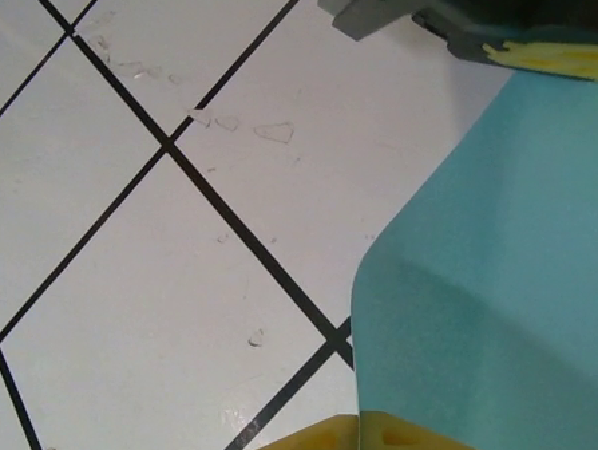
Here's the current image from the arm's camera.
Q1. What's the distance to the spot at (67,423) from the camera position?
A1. About 17.5 cm.

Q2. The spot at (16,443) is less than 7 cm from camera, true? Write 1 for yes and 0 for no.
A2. 0

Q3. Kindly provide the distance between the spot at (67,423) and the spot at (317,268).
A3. 9.9 cm or so.

